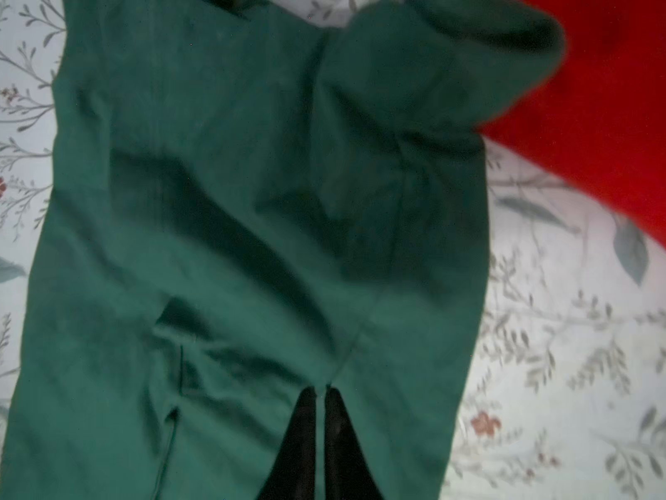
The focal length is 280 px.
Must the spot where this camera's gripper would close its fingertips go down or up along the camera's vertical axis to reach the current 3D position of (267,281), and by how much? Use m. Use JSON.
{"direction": "up", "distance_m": 0.034}

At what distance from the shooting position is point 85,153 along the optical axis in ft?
0.52

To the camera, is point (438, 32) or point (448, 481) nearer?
point (438, 32)

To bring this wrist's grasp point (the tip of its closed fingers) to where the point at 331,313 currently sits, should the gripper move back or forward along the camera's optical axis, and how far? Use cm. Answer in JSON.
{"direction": "forward", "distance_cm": 5.2}

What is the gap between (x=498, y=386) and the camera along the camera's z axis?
0.516 ft

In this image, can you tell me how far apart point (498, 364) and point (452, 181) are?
0.316ft

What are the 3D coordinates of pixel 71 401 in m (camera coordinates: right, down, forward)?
(-0.162, 0.088, 0.169)

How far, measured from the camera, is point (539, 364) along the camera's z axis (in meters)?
0.15

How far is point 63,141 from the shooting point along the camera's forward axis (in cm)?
16.3

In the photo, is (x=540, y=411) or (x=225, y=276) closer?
(x=225, y=276)

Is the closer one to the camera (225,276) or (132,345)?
(225,276)

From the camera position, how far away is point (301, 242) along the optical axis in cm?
13.9

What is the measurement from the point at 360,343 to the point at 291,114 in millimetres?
116

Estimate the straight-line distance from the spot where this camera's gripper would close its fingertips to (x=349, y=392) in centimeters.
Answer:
6.6

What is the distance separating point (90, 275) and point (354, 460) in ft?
0.62

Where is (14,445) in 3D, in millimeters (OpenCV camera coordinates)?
(-213, 122, 181)

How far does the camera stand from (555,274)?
0.15 meters

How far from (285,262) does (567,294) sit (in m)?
0.15

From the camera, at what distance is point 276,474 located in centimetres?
6.1

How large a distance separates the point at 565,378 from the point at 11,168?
14.18 inches

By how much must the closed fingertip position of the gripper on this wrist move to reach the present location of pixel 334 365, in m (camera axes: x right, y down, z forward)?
(0.005, 0.009, 0.056)

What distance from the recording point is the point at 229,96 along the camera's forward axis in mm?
140

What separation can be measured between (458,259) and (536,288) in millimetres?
47

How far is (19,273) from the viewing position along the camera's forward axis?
184 mm

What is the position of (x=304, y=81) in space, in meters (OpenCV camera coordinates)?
(-0.014, -0.079, 0.137)
